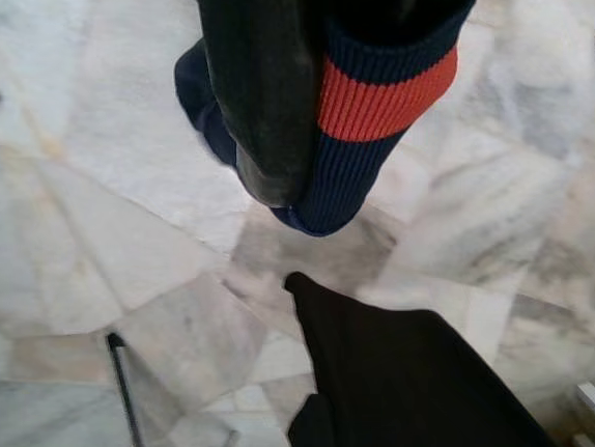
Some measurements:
What depth would a depth sensor at the camera report for the navy garment near <379, 92>, in metres? Number only.

0.058

Give the depth of the spot at pixel <125, 29> relative to the camera. Measure in metres. Number only.

0.602

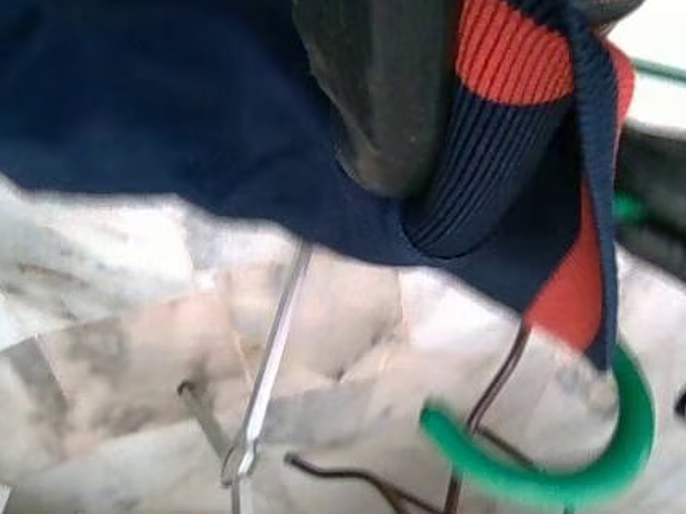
What depth would a depth sensor at the camera report for the spot at pixel <93, 301>, in metres? Number only.

1.064

Give the depth of the spot at pixel <359, 170> relative to the camera. Measure in metres. Number only.

0.079

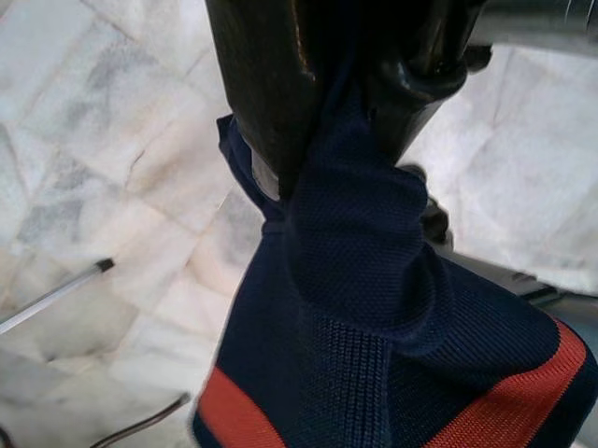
What depth would a depth sensor at the camera report for the limp shirt near <374, 309>, in metres? Number only.

0.065

Give the depth of the spot at pixel <499, 174> relative to the camera. Measure in metres. Number only.

0.781

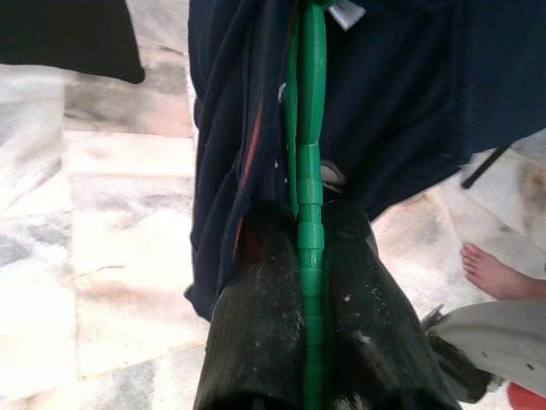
What depth would a depth sensor at the camera report for the spot at pixel <340, 300>, in metres? Number only.

0.060

Give the depth of the green bar near <309, 213> relative to the camera. Measure in metres. Number only.

0.078

